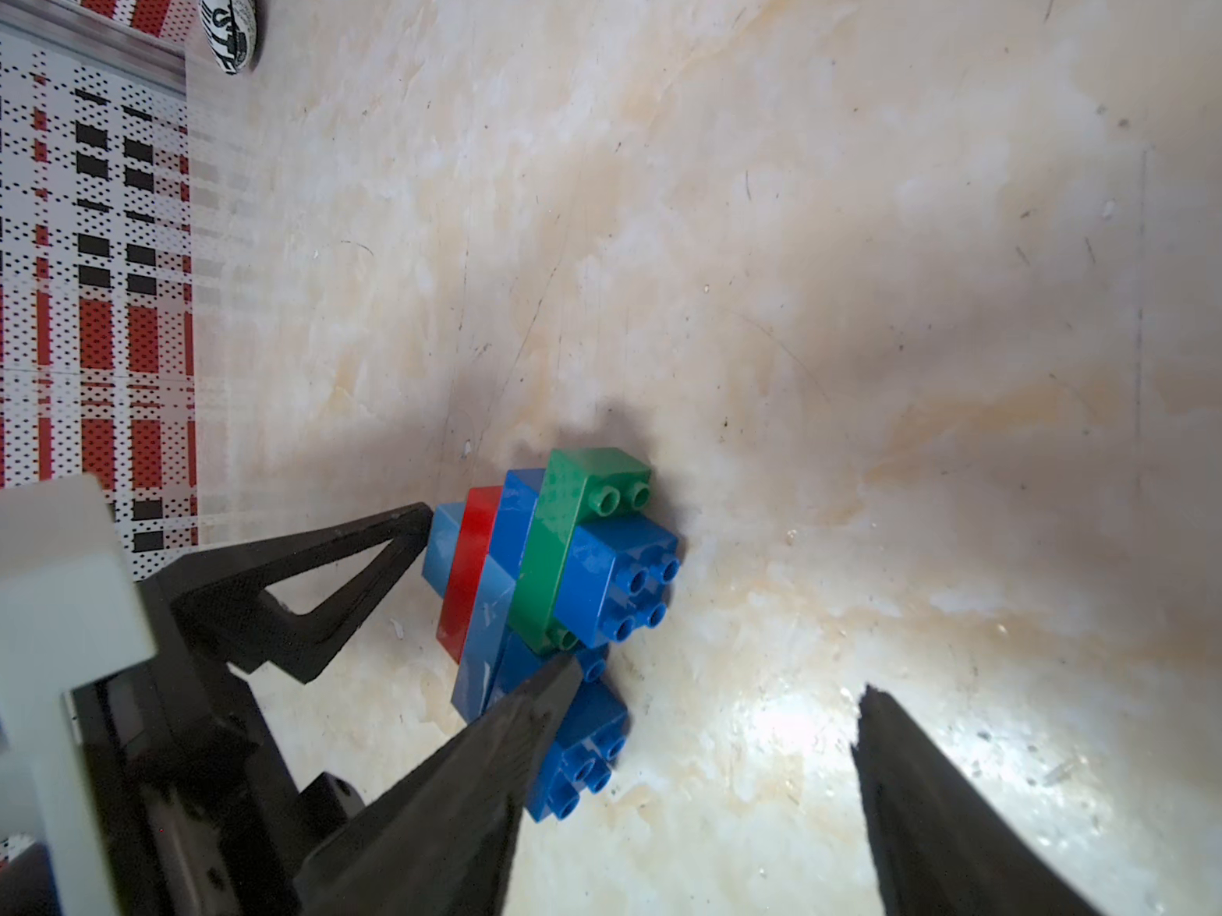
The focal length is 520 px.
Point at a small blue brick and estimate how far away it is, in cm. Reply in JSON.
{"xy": [622, 567], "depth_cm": 16.4}
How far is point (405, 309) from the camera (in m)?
0.298
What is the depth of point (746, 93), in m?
0.169
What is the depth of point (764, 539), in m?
0.165
